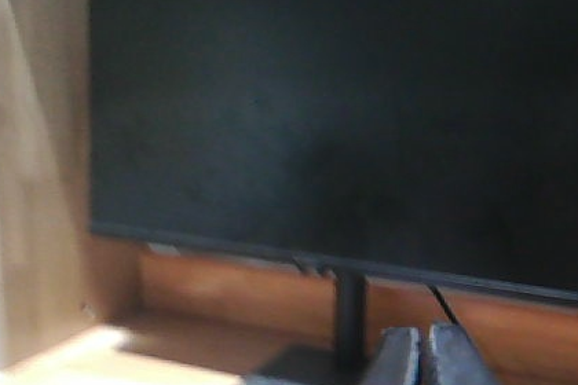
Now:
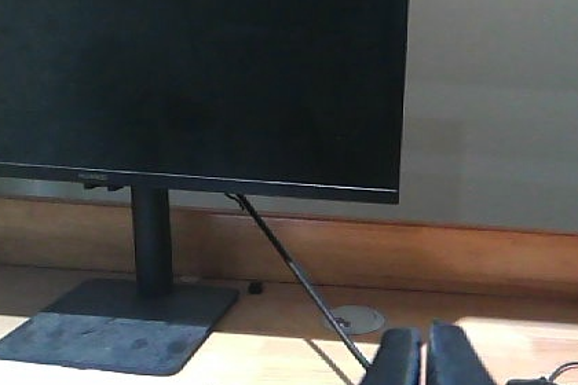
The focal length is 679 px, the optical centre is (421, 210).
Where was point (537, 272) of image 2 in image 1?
out of view
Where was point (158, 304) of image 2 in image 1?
[350, 377]
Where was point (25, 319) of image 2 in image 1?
[238, 379]
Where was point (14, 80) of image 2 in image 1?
[249, 174]
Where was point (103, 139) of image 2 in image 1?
[317, 228]
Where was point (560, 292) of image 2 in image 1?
out of view
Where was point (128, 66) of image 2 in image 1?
[342, 165]
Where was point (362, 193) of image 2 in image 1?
[549, 295]
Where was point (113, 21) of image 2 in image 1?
[333, 126]
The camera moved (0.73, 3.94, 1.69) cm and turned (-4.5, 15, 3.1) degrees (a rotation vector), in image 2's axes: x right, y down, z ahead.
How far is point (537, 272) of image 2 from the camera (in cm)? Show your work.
Same point in image 1: out of view, so can't triangulate
Estimated depth ≈ 79.1 cm
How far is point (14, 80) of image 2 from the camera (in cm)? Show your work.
Same point in image 1: (249, 174)
Lens distortion: small
With the camera's turn undone = (249, 174) rotated by (4.5, -15, -3.1) degrees = (36, 129)
Disparity in y = 129 − 80 = 49 px
Pixels from centre = 129 − 210 = -81 px
Depth = (focal length × move down − pixels from centre × move ahead) / disparity = (679 × 3.94 − (-81) × 1.69) / 49 = (2675.26 − (-136.89)) / 49 = 2812.15 / 49 = 57.4 cm
